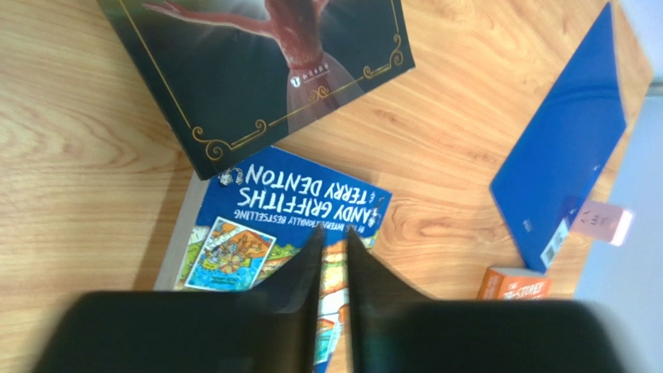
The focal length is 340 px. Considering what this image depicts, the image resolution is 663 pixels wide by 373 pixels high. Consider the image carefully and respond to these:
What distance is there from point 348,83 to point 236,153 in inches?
2.88

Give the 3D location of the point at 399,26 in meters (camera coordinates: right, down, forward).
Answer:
(0.037, -0.096, 0.196)

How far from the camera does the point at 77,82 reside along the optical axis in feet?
0.474

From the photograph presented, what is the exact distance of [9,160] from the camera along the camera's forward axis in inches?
5.44

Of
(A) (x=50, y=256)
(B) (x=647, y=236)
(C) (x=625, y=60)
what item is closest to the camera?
(A) (x=50, y=256)

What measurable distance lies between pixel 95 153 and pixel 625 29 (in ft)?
2.151

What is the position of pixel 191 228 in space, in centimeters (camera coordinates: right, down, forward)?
(-6.9, 1.9, 15.9)

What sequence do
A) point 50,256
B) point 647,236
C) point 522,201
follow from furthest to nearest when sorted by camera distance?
point 647,236
point 522,201
point 50,256

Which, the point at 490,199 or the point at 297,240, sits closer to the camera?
the point at 297,240

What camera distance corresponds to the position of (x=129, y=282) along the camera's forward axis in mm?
177

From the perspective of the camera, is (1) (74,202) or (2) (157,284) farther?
(2) (157,284)

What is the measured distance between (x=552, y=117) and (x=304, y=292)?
44.6 centimetres

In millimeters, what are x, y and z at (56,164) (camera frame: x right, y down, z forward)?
(-124, -11, 147)

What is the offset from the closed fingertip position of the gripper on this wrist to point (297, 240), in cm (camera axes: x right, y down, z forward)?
(-2.3, 1.1, 5.2)

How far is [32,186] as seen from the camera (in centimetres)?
14.4

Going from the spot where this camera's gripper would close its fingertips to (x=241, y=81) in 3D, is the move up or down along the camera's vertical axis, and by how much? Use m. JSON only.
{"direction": "up", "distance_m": 0.068}

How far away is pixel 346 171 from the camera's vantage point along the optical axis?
0.800 feet

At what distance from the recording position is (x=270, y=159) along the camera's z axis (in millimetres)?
174

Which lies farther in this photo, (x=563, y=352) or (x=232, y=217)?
(x=232, y=217)

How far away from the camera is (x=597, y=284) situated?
660 millimetres

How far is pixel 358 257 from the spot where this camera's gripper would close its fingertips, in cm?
4.3

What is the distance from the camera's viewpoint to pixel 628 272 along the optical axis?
631 mm

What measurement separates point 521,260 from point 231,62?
18.28 inches

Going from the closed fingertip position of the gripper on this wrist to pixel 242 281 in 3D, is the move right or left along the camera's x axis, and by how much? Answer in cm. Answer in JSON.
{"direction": "left", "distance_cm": 5.1}

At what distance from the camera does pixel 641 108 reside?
0.637 m

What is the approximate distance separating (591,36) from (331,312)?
0.469m
